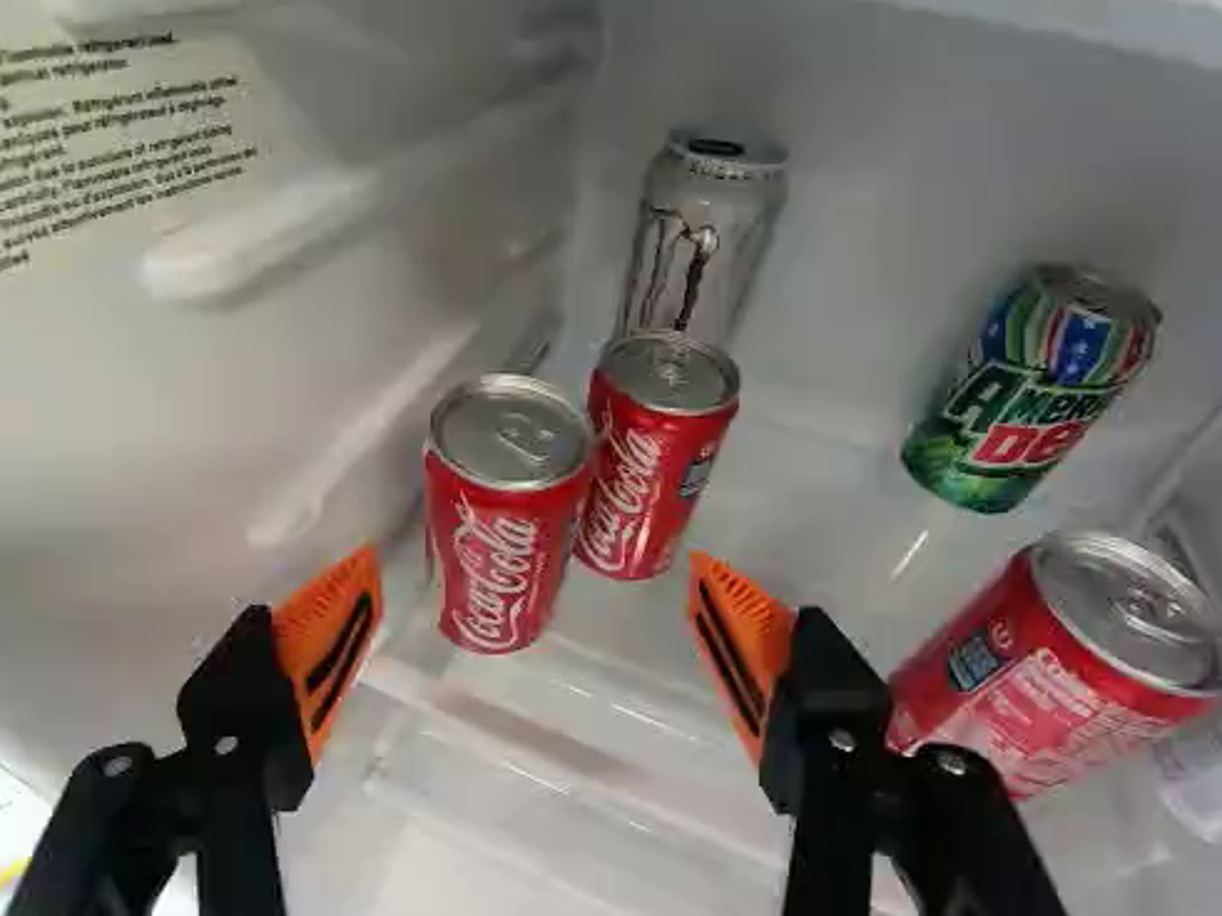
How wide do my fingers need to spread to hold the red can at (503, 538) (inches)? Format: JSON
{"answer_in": 2.0}

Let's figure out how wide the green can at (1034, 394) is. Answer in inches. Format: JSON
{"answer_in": 2.7}

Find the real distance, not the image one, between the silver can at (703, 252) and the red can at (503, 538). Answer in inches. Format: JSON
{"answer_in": 6.6}

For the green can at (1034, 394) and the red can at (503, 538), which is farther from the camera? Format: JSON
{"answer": "green can"}

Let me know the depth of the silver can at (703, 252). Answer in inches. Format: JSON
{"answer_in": 10.6}

